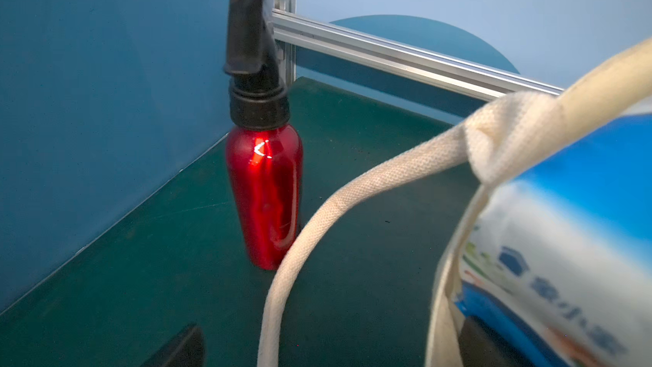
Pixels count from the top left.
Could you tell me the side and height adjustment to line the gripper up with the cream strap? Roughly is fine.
right by 5 centimetres, then up by 7 centimetres

